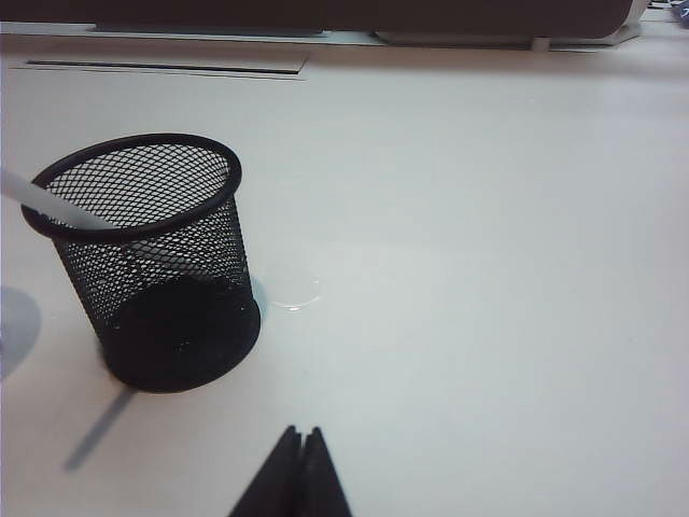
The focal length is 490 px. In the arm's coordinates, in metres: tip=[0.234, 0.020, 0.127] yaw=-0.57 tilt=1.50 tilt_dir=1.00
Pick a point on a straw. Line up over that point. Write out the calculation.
Straw: at (42, 206)
Where the gripper would land: below the image
Error right in the image ≈ -0.099 m
Error up in the image ≈ 0.089 m
Image right, in the arm's axes = (cos(yaw), sin(yaw)) = (cos(-0.57), sin(-0.57)) = (0.842, -0.540)
Image up, in the arm's axes = (-sin(yaw), cos(yaw)) = (0.540, 0.842)
Move = error right × image right + error up × image up = -0.099 × (0.842, -0.540) + 0.089 × (0.540, 0.842) = (-0.035, 0.128) m
New position = tip + move = (0.234, 0.020) + (-0.035, 0.128) = (0.199, 0.148) m
Distance to move = √((-0.035)² + 0.128²) = 0.133 m
Already lined up (within 0.02 m)? 0.133 ≥ 0.02, so no
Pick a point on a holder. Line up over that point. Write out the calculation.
Holder: at (151, 269)
Where the gripper would land: below the image
Error right in the image ≈ -0.078 m
Error up in the image ≈ 0.108 m
Image right, in the arm's axes = (cos(yaw), sin(yaw)) = (cos(-0.57), sin(-0.57)) = (0.842, -0.540)
Image up, in the arm's axes = (-sin(yaw), cos(yaw)) = (0.540, 0.842)
Move = error right × image right + error up × image up = -0.078 × (0.842, -0.540) + 0.108 × (0.540, 0.842) = (-0.007, 0.133) m
New position = tip + move = (0.234, 0.020) + (-0.007, 0.133) = (0.227, 0.153) m
Distance to move = √((-0.007)² + 0.133²) = 0.133 m
Already lined up (within 0.02 m)? 0.133 ≥ 0.02, so no
